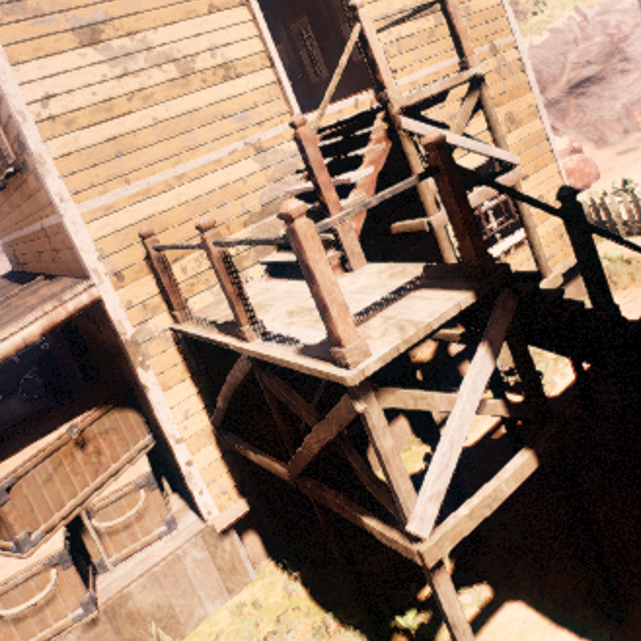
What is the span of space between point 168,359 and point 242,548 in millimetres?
2551

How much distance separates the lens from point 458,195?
4.62m

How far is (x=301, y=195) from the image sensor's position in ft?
25.4

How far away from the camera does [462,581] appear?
7.01 metres

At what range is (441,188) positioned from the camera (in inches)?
183

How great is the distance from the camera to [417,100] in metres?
6.73

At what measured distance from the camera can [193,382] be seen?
25.5 feet

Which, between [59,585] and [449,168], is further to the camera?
[59,585]

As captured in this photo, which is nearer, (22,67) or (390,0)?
(22,67)

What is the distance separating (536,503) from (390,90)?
497 centimetres

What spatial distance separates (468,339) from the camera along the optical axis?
7.42 meters

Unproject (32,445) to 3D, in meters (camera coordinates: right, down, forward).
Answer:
(-3.26, 1.33, 7.52)

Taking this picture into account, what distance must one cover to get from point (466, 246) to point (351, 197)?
2.11 m

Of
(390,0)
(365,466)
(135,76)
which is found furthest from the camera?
(390,0)

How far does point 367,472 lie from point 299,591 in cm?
347

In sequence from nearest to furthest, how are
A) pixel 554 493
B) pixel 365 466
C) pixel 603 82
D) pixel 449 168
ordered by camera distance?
pixel 449 168 < pixel 365 466 < pixel 554 493 < pixel 603 82

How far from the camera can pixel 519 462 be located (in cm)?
501

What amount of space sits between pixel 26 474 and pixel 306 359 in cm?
416

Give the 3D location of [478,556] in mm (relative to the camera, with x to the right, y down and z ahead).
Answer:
(1718, 2460, 7244)

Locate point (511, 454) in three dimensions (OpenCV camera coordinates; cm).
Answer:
(251, 167, 852)

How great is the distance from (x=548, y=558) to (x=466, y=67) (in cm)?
547

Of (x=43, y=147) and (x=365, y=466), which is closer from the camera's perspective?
(x=365, y=466)

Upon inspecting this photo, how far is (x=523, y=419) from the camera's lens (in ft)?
18.6
